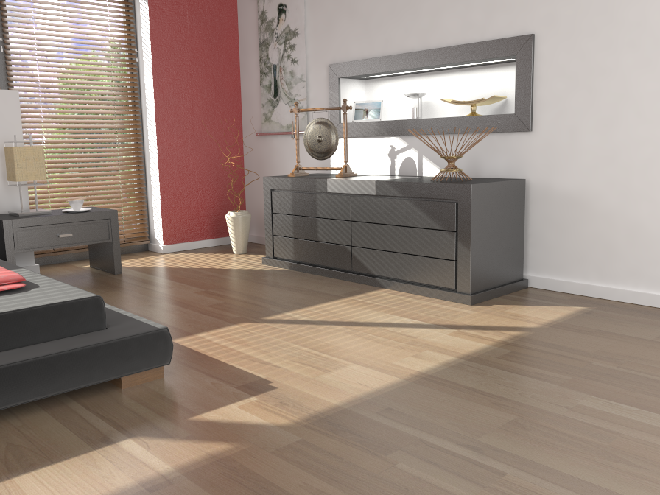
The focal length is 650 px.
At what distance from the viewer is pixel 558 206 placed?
11.4 ft

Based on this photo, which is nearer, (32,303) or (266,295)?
(32,303)

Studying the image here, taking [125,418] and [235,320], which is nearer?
[125,418]

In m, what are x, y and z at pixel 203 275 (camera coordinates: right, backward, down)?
(-0.81, -4.21, 0.18)

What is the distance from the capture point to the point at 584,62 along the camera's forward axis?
130 inches

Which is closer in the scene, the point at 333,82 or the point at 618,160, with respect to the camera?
the point at 618,160

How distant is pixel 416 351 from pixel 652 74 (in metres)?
1.76

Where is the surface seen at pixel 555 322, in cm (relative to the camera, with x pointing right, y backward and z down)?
(102, -295, 34)

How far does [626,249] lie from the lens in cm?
325

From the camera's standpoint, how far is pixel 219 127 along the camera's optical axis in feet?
17.5

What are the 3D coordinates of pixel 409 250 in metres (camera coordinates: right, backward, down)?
(0.43, -3.56, 0.02)

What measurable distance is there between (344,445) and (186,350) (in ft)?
3.50

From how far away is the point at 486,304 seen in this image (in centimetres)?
329

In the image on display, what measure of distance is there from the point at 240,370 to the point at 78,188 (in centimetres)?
297

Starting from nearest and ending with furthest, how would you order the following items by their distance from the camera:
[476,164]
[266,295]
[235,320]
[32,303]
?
[32,303] → [235,320] → [266,295] → [476,164]

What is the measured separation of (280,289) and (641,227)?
6.29 ft

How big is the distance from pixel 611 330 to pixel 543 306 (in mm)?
463

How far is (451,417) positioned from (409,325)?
3.26 feet

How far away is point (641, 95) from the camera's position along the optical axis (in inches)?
122

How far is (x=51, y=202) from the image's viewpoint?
4657 mm

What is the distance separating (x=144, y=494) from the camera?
61.5 inches

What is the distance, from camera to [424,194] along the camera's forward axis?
3.44 m

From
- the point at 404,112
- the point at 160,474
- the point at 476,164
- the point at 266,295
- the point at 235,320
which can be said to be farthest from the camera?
the point at 404,112
